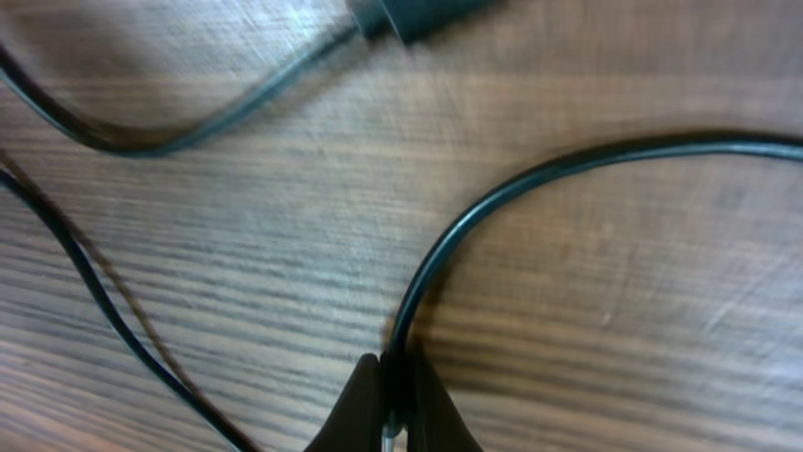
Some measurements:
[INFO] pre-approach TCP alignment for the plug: Right by 0.003 meters, then up by 0.074 meters
